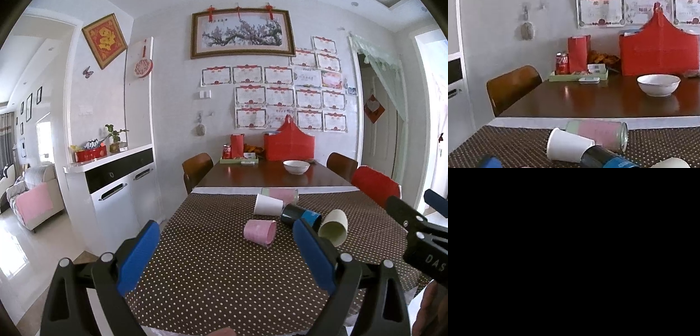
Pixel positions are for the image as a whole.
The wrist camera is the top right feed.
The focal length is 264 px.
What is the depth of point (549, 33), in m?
1.557
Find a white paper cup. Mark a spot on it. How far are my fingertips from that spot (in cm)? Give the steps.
Where the fingertips would meet: pixel (612, 151), depth ≈ 12.9 cm
White paper cup: pixel (567, 144), depth ≈ 53.3 cm
Ahead = object depth - fingertip depth = 53.3 - 12.9 = 40.4 cm
Right of the fingertips ≈ -8.9 cm
Down from the fingertips ≈ 10.0 cm
Straight-line distance = √(ahead² + right² + down²) = √(40.4² + (-8.9)² + 10.0²) = 42.6 cm
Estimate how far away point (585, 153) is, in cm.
47.8
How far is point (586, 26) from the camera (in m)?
1.533
